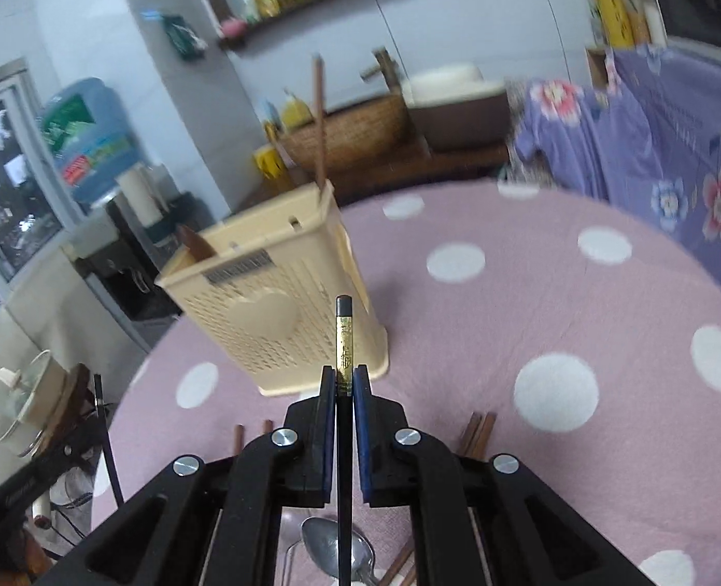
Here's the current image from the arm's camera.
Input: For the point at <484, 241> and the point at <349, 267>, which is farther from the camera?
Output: the point at <484, 241>
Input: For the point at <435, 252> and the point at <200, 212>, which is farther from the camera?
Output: the point at <200, 212>
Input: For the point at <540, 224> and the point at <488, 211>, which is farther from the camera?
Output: the point at <488, 211>
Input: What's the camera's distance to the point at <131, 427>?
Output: 31.2 centimetres
